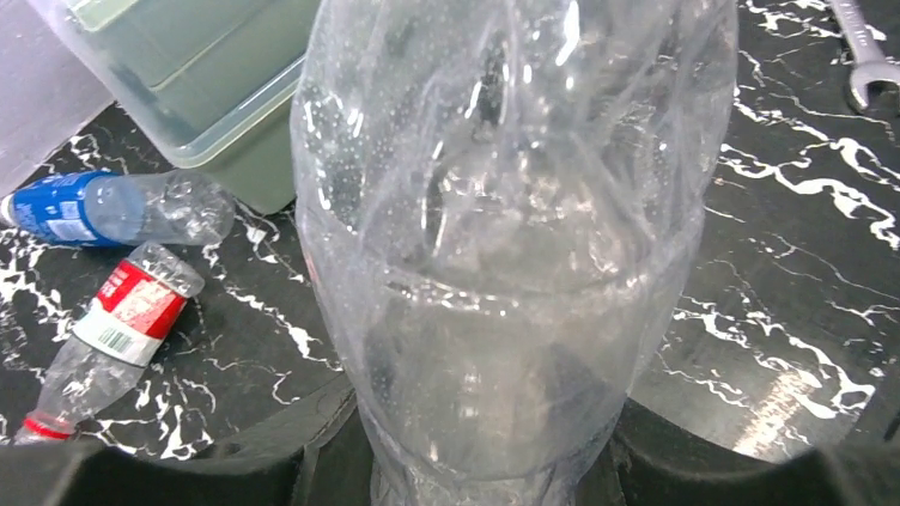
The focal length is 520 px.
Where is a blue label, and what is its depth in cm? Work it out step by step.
Pixel: (48, 203)
Edges: (66, 175), (66, 244)
Size in the image = 244 - 175 = 69 px
Actual size ≈ 5.8 cm
Distance = focal length × actual size / size in the image = 520 × 5.8 / 69 = 43.7 cm
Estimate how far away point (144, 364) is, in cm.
40.3
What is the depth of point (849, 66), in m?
0.424
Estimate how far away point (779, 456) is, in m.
0.334
